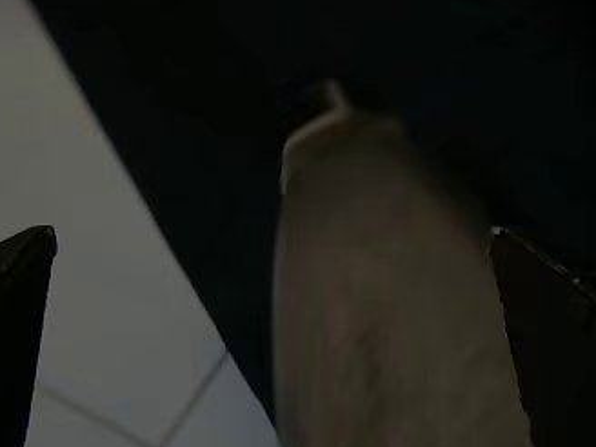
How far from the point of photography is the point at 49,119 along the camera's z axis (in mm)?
624

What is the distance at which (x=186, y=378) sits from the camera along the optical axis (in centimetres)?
71.2

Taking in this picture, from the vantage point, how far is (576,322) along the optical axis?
90mm

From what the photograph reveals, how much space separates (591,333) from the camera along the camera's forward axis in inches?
3.41

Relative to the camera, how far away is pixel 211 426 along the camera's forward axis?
2.396 ft

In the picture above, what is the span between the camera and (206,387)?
28.14 inches

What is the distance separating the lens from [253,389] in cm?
73.5

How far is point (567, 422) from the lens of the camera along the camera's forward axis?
0.092m

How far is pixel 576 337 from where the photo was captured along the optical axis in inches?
3.54
